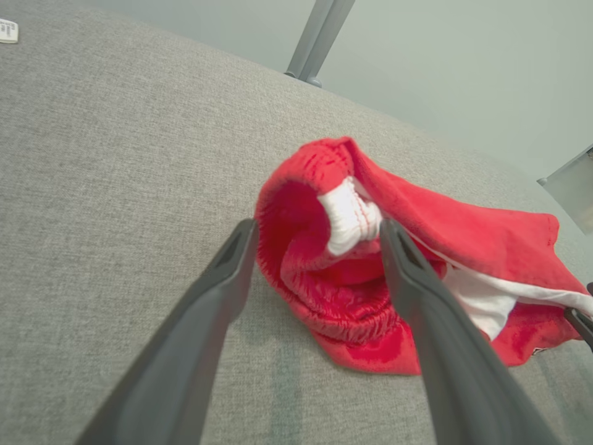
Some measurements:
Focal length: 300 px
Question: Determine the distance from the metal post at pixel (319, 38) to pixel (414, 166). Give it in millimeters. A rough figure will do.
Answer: 428

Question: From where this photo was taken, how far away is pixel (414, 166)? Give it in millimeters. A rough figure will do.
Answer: 311

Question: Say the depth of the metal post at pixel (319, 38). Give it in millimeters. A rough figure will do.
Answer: 592

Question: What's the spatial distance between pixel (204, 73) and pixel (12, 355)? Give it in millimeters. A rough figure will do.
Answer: 221

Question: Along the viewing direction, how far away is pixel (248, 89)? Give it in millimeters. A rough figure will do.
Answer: 259

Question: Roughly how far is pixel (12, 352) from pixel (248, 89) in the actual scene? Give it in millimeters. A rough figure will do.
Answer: 229

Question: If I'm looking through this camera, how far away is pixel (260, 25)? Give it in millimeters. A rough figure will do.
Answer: 560

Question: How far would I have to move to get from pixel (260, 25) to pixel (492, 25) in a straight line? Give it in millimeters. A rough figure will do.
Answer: 475

